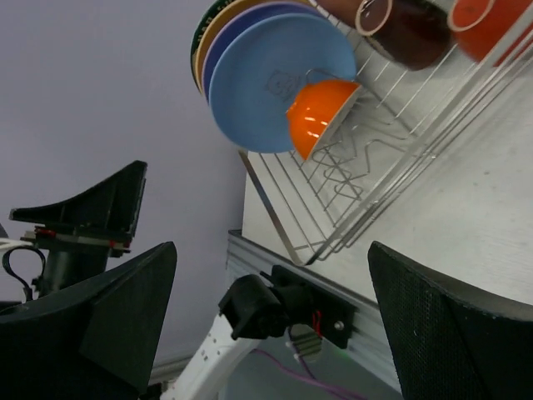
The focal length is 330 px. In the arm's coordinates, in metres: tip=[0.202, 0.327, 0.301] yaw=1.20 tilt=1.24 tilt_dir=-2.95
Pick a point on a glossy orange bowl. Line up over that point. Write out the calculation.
Glossy orange bowl: at (319, 104)
Where the gripper would land: (526, 232)
Error right in the picture ≈ -0.156 m
Error up in the picture ≈ 0.145 m
Picture right, in the arm's axes = (cos(yaw), sin(yaw)) = (cos(1.20), sin(1.20)) = (0.362, 0.932)
Picture up, in the arm's axes = (-sin(yaw), cos(yaw)) = (-0.932, 0.362)
Move = error right × picture right + error up × picture up = -0.156 × (0.362, 0.932) + 0.145 × (-0.932, 0.362) = (-0.192, -0.093) m
New position = tip + move = (0.202, 0.327) + (-0.192, -0.093) = (0.010, 0.234) m
Length of the move = √((-0.192)² + (-0.093)²) = 0.213 m
Lined up before moving (within 0.02 m)? 0.213 ≥ 0.02, so no
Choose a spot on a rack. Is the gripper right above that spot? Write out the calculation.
Rack: at (410, 114)
Where the gripper would land: (526, 232)
Error right in the picture ≈ -0.112 m
Error up in the picture ≈ 0.141 m
Picture right, in the arm's axes = (cos(yaw), sin(yaw)) = (cos(1.20), sin(1.20)) = (0.362, 0.932)
Picture up, in the arm's axes = (-sin(yaw), cos(yaw)) = (-0.932, 0.362)
Move = error right × picture right + error up × picture up = -0.112 × (0.362, 0.932) + 0.141 × (-0.932, 0.362) = (-0.172, -0.053) m
New position = tip + move = (0.202, 0.327) + (-0.172, -0.053) = (0.030, 0.274) m
Length of the move = √((-0.172)² + (-0.053)²) = 0.180 m
Lined up (within 0.02 m)? 0.180 ≥ 0.02, so no
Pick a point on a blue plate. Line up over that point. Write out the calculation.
Blue plate: at (258, 78)
Where the gripper would land: (526, 232)
Error right in the picture ≈ -0.234 m
Error up in the picture ≈ 0.197 m
Picture right, in the arm's axes = (cos(yaw), sin(yaw)) = (cos(1.20), sin(1.20)) = (0.362, 0.932)
Picture up, in the arm's axes = (-sin(yaw), cos(yaw)) = (-0.932, 0.362)
Move = error right × picture right + error up × picture up = -0.234 × (0.362, 0.932) + 0.197 × (-0.932, 0.362) = (-0.268, -0.147) m
New position = tip + move = (0.202, 0.327) + (-0.268, -0.147) = (-0.066, 0.180) m
Length of the move = √((-0.268)² + (-0.147)²) = 0.306 m
Lined up before moving (within 0.02 m)? 0.306 ≥ 0.02, so no
